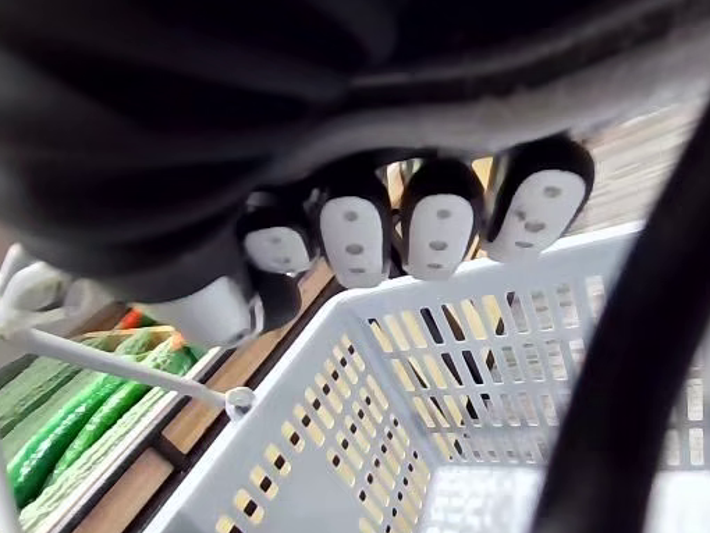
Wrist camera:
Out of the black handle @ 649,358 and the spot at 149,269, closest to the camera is the black handle @ 649,358.
